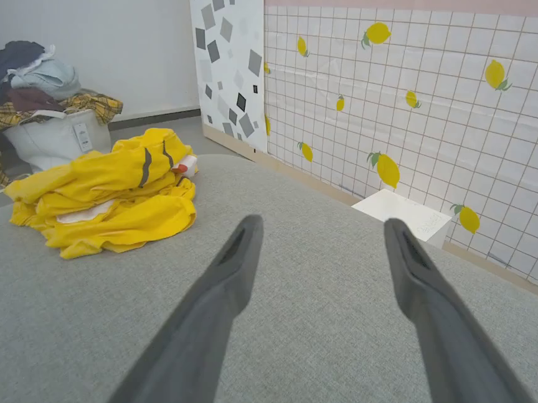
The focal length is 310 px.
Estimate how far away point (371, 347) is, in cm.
21.6
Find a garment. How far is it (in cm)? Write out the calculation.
Location: (127, 176)
Opposite edges: (88, 153), (126, 250)
Span in the image = √((126 - 88)² + (250 - 153)²) = 104 px
Real span ≈ 10.8 cm
Distance = focal length · real span / span in the image = 310 · 10.8 / 104 = 32.2 cm
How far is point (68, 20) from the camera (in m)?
1.318
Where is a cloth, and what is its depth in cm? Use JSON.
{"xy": [0, 117], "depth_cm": 100.2}
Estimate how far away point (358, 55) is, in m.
0.845
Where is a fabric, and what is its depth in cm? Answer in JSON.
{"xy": [25, 314], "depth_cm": 22.9}
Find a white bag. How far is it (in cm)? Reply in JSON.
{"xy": [50, 142], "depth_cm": 112.3}
